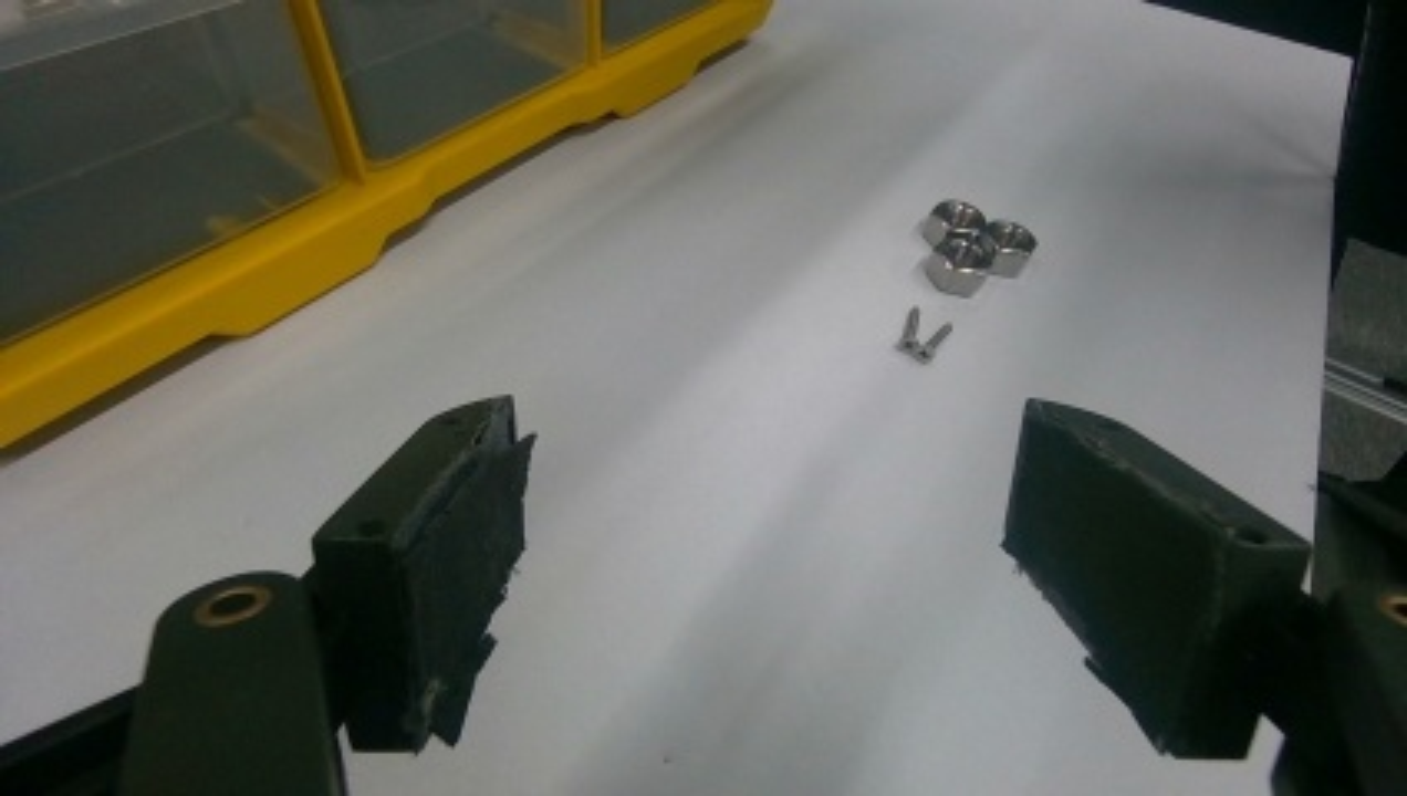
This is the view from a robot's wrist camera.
What depth does the camera see the steel hex nut at (960,260) at?

Approx. 274 millimetres

Looking at the picture, what's the actual width of the steel hex nut at (960,260)?

Approx. 20 millimetres

how far away is the yellow drawer organizer from the camera in this shot

Approx. 211 millimetres

